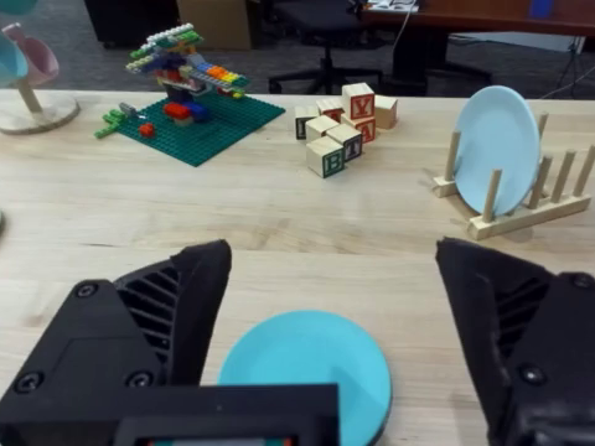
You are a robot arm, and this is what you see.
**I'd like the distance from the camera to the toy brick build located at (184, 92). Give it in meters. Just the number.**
0.60

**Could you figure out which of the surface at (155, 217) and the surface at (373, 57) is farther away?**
surface at (373, 57)

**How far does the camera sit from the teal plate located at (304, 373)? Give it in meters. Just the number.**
0.31

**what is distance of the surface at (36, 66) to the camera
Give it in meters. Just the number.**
0.61

